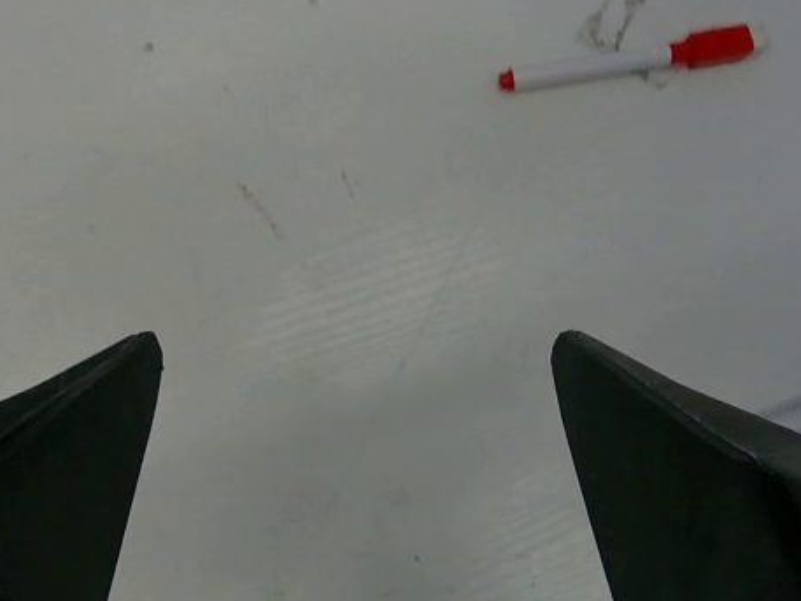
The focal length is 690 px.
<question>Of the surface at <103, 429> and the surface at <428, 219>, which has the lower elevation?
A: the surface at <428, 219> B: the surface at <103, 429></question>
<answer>A</answer>
